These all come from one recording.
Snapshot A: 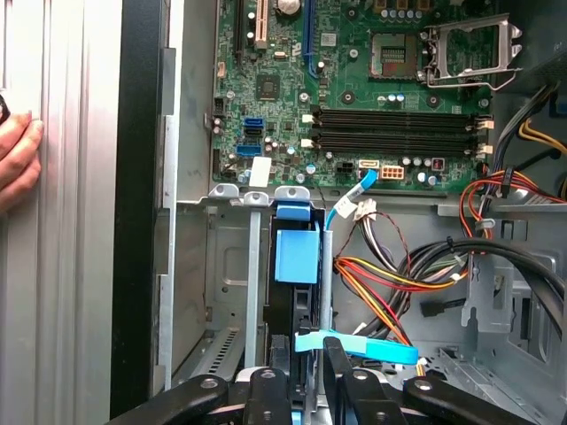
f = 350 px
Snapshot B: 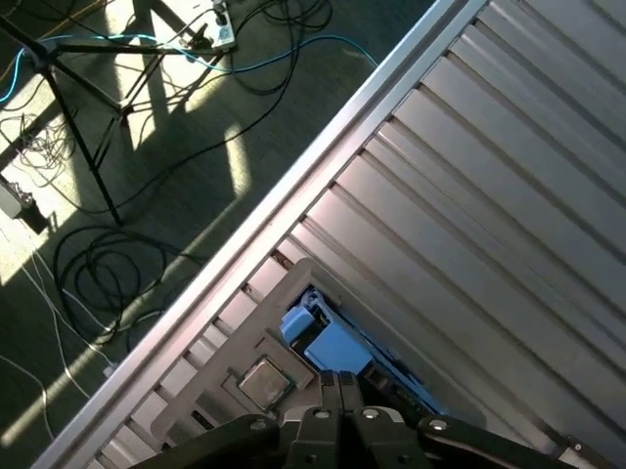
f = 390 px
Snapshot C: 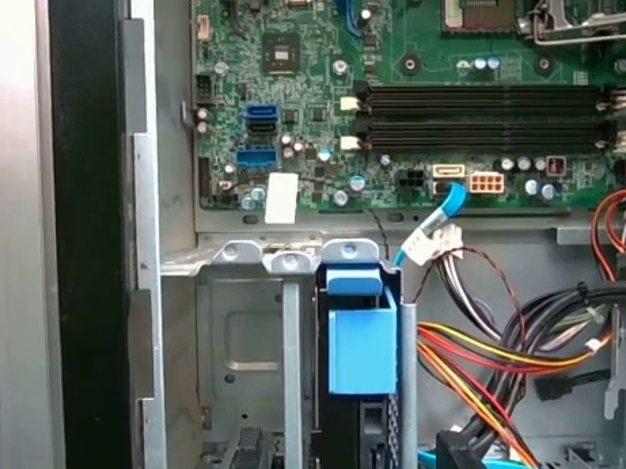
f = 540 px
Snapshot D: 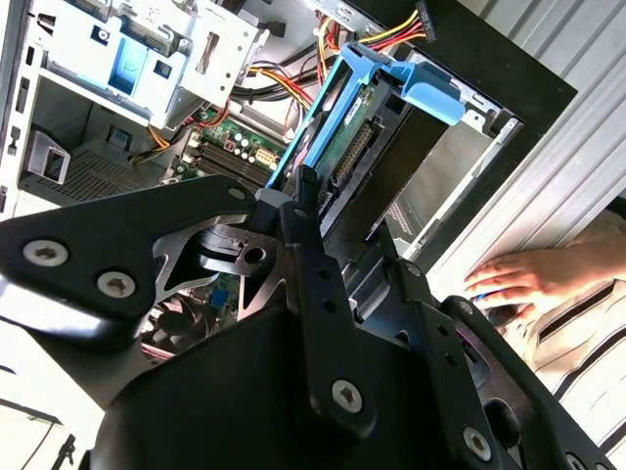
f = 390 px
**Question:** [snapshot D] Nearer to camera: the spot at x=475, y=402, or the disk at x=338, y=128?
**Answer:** The spot at x=475, y=402

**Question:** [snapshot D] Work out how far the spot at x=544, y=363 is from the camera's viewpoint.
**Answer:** 0.641 m

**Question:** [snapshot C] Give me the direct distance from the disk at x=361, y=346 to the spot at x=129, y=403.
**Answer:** 0.069 m

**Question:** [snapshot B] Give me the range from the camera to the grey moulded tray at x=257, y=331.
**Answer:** 0.332 m

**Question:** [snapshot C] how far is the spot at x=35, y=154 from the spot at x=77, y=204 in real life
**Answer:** 0.208 m

